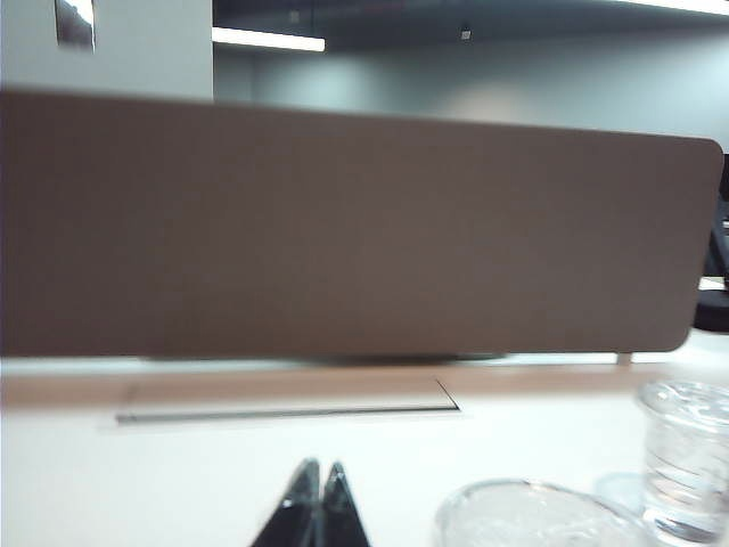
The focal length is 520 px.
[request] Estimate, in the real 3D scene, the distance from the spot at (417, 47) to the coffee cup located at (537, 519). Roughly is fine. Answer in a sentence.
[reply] The straight-line distance between the spot at (417, 47) and the coffee cup located at (537, 519) is 171 inches.
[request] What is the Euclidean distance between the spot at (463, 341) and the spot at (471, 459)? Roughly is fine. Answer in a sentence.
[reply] From the spot at (463, 341) to the spot at (471, 459) it is 9 inches.
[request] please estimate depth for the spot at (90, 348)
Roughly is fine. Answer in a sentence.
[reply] The z-distance from the camera to the spot at (90, 348) is 25 inches.
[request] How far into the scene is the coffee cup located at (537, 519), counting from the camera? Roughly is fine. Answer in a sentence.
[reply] The coffee cup located at (537, 519) appears at a camera distance of 9 inches.
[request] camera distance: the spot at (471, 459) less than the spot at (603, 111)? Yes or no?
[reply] Yes
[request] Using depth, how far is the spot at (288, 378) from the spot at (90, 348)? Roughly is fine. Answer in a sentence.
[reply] The vector from the spot at (288, 378) to the spot at (90, 348) has a length of 10 inches.
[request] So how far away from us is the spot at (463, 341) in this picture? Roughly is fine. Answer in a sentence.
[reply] The distance between the lens and the spot at (463, 341) is 29 inches.
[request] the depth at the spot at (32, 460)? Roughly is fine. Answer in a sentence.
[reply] The estimated depth of the spot at (32, 460) from the camera is 19 inches.
